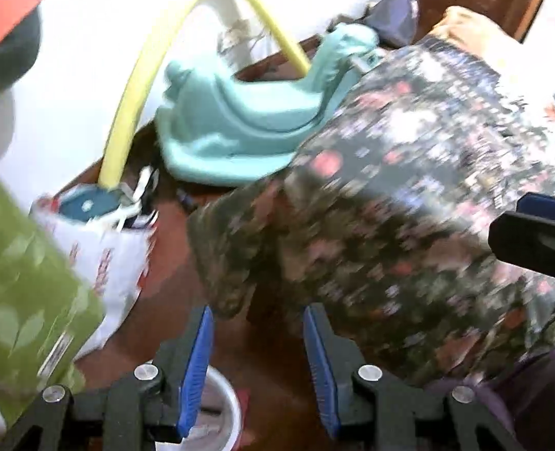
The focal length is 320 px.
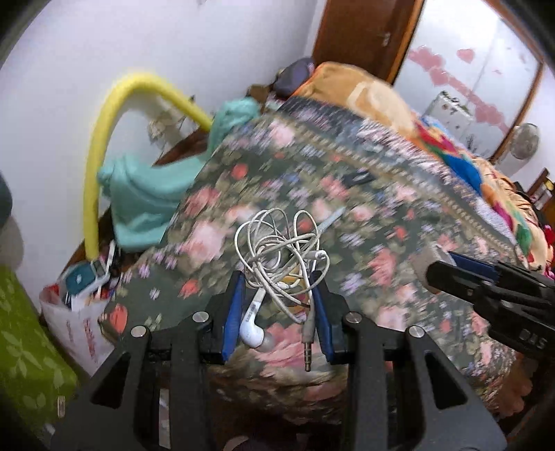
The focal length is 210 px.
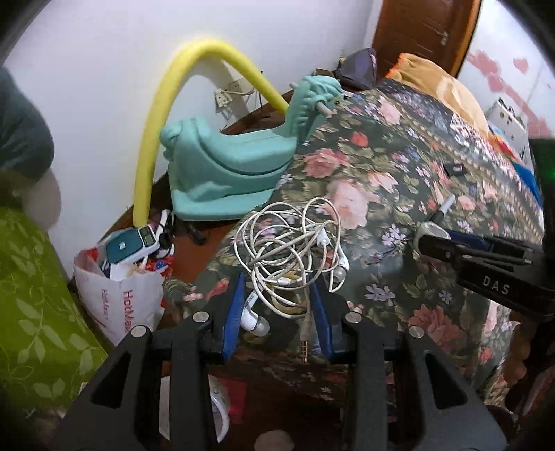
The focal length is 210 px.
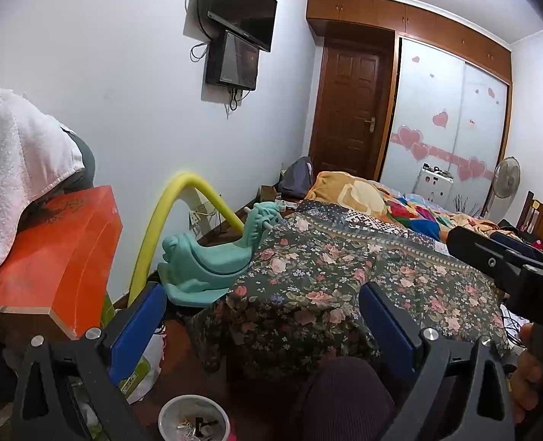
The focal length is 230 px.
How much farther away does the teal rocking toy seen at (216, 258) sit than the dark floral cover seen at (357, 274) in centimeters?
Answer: 42.1 centimeters
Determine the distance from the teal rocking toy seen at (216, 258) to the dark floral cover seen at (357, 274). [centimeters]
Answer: 62.8 centimeters
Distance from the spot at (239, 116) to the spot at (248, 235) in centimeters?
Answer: 80.0 centimeters
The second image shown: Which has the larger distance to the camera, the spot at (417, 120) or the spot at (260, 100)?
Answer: the spot at (260, 100)
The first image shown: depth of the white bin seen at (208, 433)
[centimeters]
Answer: 50.4 centimeters
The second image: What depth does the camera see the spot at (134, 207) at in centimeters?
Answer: 54.8 centimeters
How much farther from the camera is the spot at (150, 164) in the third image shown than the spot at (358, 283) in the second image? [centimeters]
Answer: 36.2 centimeters
